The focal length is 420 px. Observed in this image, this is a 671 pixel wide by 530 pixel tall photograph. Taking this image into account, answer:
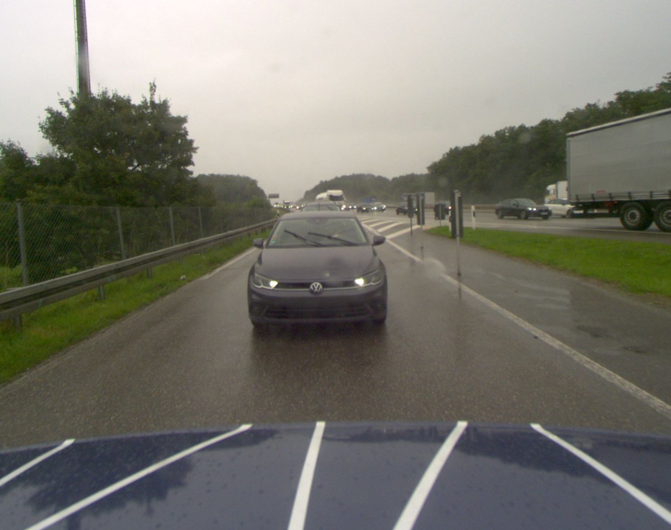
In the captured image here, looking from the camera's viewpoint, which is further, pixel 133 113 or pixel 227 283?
pixel 133 113

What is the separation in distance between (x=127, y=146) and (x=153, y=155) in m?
1.02

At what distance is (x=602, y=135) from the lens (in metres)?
15.9

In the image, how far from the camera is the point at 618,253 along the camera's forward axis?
10.5 metres

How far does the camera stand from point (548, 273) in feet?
29.8

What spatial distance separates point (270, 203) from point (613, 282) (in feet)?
85.0

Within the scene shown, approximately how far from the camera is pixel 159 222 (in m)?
14.8

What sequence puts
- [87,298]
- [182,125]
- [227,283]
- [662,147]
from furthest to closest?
[182,125]
[662,147]
[227,283]
[87,298]

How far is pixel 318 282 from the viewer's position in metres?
4.84

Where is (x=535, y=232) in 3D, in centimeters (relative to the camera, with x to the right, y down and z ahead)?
(761, -131, 1627)

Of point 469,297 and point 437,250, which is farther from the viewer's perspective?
point 437,250

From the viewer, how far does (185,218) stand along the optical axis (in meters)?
16.3

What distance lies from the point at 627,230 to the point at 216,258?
48.7ft

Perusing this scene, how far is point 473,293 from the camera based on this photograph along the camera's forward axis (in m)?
7.76

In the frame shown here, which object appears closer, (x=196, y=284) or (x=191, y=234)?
(x=196, y=284)

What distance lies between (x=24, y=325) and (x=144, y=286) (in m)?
3.97

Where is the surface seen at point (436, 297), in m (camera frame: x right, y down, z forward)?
(1.73, 0.53, 7.51)

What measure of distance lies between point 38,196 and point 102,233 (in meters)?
2.88

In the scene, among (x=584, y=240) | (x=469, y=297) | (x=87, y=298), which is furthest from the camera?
(x=584, y=240)

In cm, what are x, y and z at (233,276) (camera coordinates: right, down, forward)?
(-254, 25, 1029)

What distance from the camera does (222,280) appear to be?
9.85m

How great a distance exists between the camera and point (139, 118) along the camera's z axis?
1596 cm

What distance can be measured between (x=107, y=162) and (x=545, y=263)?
51.6 feet
